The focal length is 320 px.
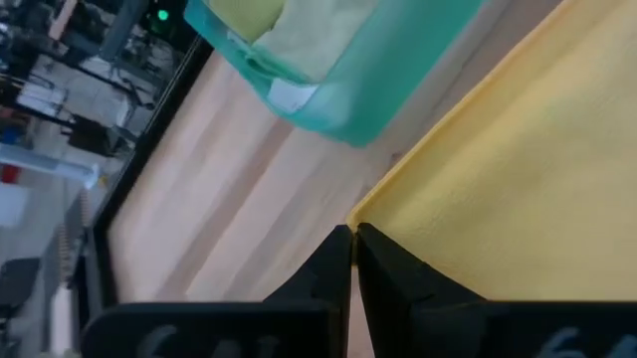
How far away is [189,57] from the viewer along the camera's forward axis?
421mm

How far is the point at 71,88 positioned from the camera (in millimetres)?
2925

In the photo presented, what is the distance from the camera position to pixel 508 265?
0.429ft

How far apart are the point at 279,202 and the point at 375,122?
10.1 centimetres

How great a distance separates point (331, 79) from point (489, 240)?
0.342 feet

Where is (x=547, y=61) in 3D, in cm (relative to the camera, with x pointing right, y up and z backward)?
(9.7, 5.2, -13.7)

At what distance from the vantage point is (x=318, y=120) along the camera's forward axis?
0.178 meters

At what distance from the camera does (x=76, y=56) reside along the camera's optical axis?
2628 millimetres

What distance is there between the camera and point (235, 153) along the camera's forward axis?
31.6 cm

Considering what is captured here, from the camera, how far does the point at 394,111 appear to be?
20.7 centimetres

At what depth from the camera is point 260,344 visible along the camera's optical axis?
0.119ft

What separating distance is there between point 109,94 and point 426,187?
371.9cm

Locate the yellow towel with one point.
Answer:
(369,207)

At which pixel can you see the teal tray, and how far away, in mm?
(398,89), 197 mm

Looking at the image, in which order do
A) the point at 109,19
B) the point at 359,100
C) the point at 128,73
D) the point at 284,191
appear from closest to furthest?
the point at 359,100, the point at 284,191, the point at 109,19, the point at 128,73

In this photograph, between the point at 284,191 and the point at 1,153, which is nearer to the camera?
the point at 284,191

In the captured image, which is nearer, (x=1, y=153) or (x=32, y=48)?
(x=32, y=48)

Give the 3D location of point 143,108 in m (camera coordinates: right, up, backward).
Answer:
(-1.697, 0.709, -3.065)

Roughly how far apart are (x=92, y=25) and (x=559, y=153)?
3.198m
